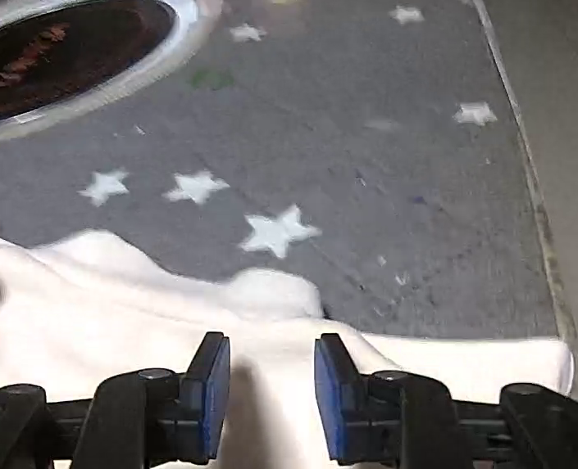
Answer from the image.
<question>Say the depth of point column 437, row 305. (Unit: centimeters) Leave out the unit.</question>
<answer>21.3</answer>
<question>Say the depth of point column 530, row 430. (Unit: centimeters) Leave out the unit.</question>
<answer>7.7</answer>
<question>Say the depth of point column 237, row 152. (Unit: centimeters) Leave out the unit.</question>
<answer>30.0</answer>
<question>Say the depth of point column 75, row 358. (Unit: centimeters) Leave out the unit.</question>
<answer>18.3</answer>
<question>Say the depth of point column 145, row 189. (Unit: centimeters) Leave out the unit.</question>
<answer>28.3</answer>
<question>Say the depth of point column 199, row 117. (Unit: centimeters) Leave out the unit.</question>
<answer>32.8</answer>
